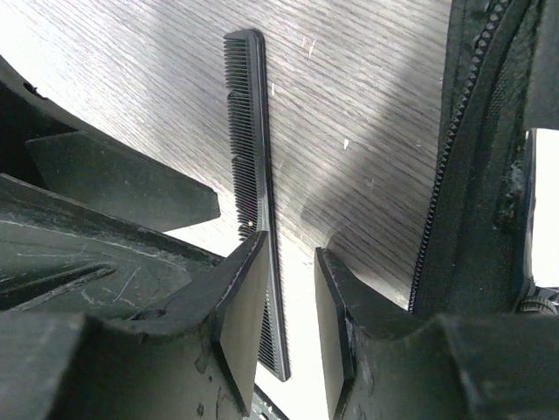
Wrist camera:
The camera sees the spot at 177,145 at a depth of 8 inches.
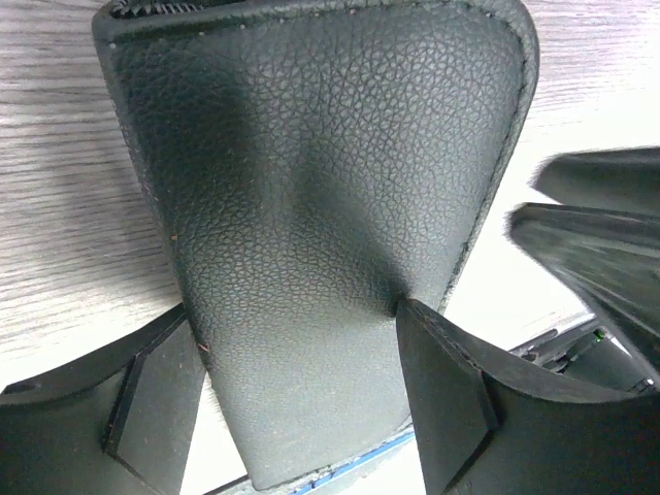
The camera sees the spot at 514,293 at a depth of 12 inches.
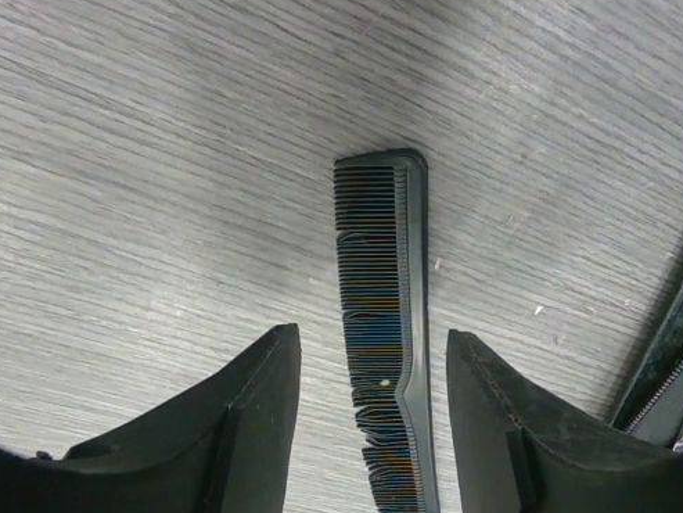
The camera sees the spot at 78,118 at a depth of 5 inches.
